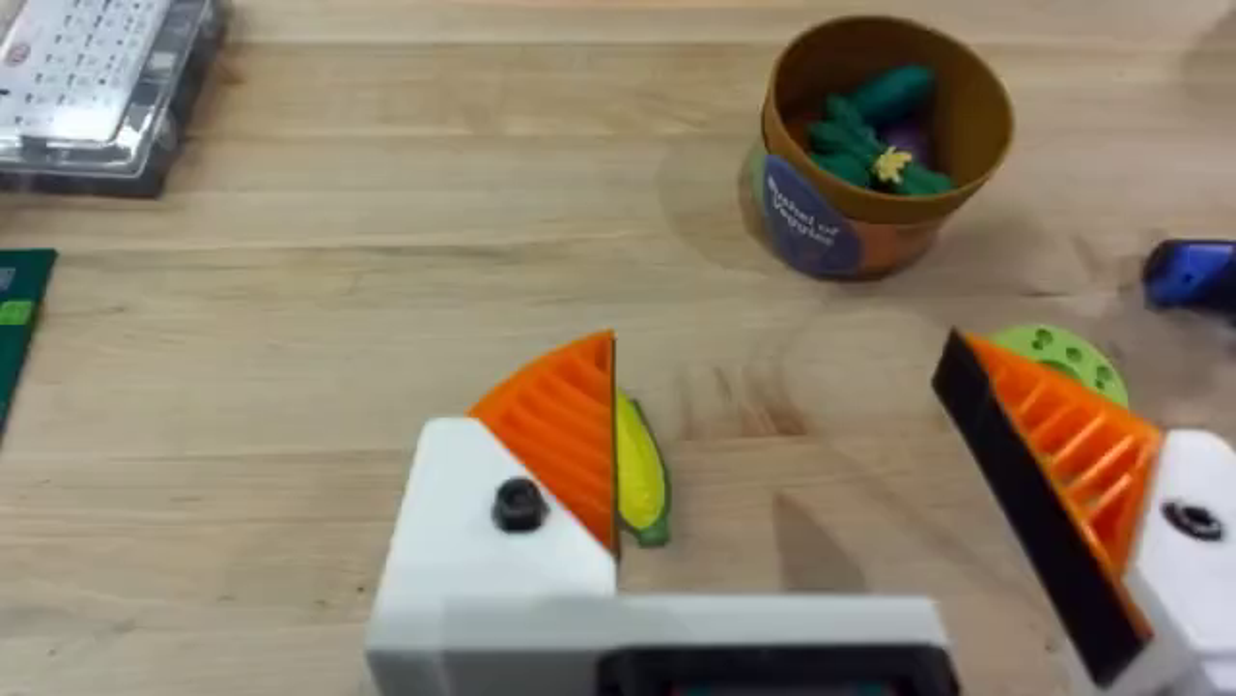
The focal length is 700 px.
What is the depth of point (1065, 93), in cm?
58.6
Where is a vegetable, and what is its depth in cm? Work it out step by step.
Location: (642, 470)
Endpoints: (642, 408), (642, 546)
Apparent size = 546 - 408 = 138 px
Real size ≈ 8.0 cm
Distance from the camera = focal length · real size / apparent size = 700 · 8.0 / 138 = 40.6 cm
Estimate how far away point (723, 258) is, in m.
0.483
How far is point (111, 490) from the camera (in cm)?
38.9
